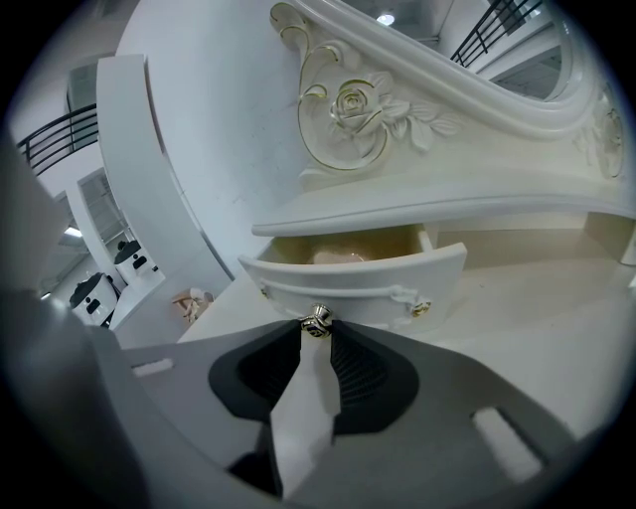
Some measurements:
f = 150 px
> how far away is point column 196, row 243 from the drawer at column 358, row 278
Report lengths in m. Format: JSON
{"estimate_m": 0.781}
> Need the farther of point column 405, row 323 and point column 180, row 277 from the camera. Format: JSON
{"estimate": "point column 180, row 277"}
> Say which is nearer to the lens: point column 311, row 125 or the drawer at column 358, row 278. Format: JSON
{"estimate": "drawer at column 358, row 278"}
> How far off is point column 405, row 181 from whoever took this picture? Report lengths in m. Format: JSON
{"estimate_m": 0.140}
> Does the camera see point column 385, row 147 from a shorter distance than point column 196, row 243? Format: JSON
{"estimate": true}
